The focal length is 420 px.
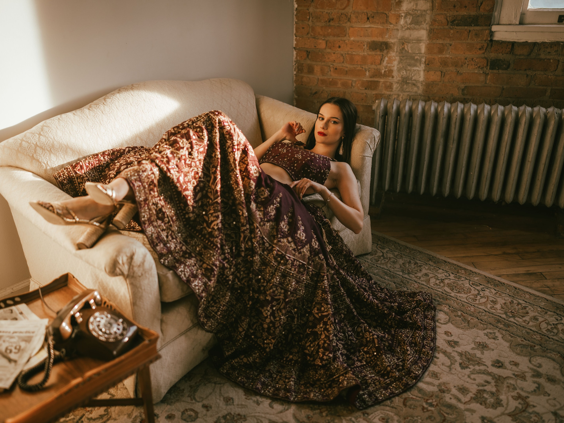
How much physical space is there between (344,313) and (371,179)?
138cm

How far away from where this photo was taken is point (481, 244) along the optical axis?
8.23ft

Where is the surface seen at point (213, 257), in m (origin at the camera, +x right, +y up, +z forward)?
(-0.23, -0.16, 1.42)

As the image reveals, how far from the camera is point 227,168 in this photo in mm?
1497

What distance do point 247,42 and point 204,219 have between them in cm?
178

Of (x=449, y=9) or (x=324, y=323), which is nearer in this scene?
(x=324, y=323)

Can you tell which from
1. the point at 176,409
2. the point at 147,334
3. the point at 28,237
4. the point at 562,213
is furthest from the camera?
the point at 562,213

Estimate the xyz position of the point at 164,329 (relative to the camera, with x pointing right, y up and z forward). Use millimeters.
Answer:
(-383, -386, 1383)

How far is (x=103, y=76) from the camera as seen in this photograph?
205 centimetres

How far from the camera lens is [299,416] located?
1362 millimetres

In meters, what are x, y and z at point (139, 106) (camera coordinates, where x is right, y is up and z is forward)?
(-0.67, 0.49, 1.98)

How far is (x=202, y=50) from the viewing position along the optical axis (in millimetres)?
2505

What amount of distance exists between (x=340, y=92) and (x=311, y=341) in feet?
6.77

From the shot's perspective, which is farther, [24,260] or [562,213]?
[562,213]

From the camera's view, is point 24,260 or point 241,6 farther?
point 241,6

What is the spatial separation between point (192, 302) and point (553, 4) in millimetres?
2716

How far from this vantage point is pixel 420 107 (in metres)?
2.61

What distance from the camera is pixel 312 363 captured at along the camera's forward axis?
1.50m

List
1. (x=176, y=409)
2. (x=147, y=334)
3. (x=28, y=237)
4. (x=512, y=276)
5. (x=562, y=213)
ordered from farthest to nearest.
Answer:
(x=562, y=213) → (x=512, y=276) → (x=28, y=237) → (x=176, y=409) → (x=147, y=334)

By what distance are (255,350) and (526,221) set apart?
217 centimetres

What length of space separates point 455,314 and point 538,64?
5.64 ft

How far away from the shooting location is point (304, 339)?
5.11 ft

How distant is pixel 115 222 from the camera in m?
1.35
